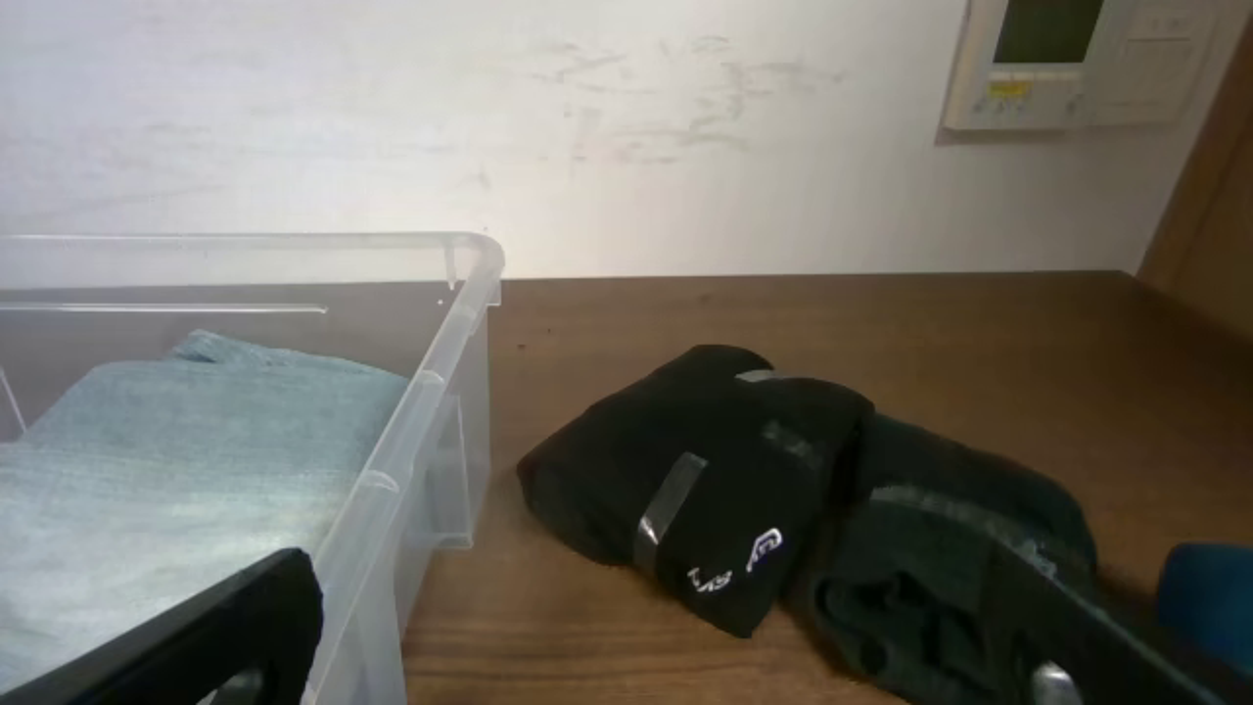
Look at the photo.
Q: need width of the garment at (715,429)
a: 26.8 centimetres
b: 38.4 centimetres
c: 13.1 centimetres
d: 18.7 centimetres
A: c
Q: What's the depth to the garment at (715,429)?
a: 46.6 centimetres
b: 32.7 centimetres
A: b
